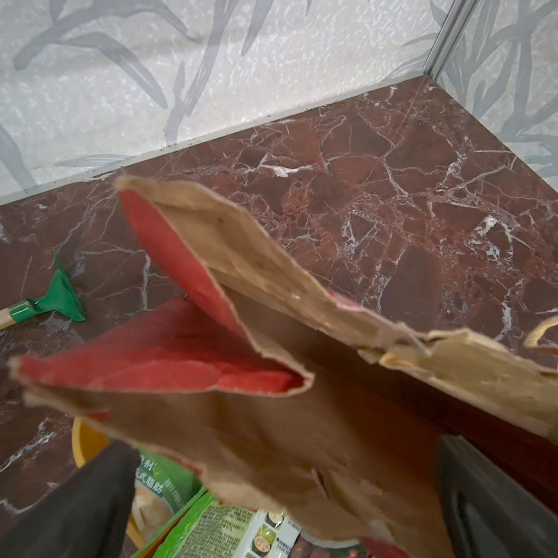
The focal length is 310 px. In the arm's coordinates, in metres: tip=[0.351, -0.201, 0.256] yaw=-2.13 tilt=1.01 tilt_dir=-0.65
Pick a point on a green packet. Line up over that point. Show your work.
Green packet: at (216, 531)
Where the gripper would land: (248, 468)
Offset right in the image ≈ -0.022 m
Offset up in the image ≈ -0.035 m
Image right, in the arm's axes = (cos(yaw), sin(yaw)) = (cos(-2.13), sin(-2.13)) = (-0.531, -0.848)
Image up, in the arm's axes = (-sin(yaw), cos(yaw)) = (0.848, -0.531)
Move = offset right × image right + offset up × image up = -0.022 × (-0.531, -0.848) + (-0.035) × (0.848, -0.531) = (-0.018, 0.037) m
New position = tip + move = (0.351, -0.201) + (-0.018, 0.037) = (0.333, -0.164) m
Length of the move = √((-0.018)² + 0.037²) = 0.041 m
Lined up before the move (within 0.02 m)? 0.041 ≥ 0.02, so no
